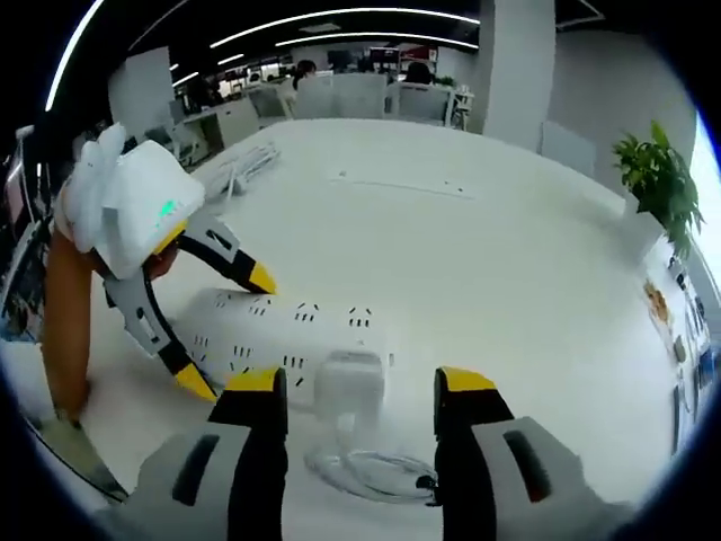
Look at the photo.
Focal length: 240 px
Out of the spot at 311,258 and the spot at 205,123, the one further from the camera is the spot at 205,123.
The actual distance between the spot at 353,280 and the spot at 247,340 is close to 0.13 meters.
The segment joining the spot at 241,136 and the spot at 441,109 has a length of 2.34 meters.
